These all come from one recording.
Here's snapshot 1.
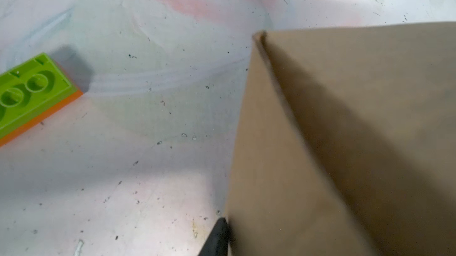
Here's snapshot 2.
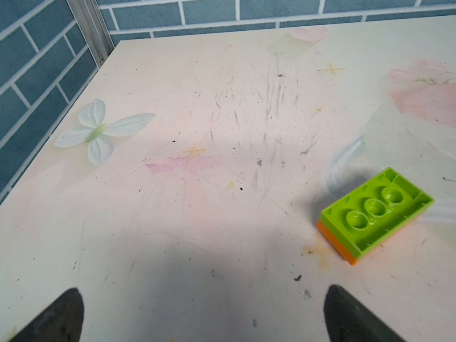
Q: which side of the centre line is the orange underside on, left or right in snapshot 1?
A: left
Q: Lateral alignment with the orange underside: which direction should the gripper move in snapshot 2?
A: right
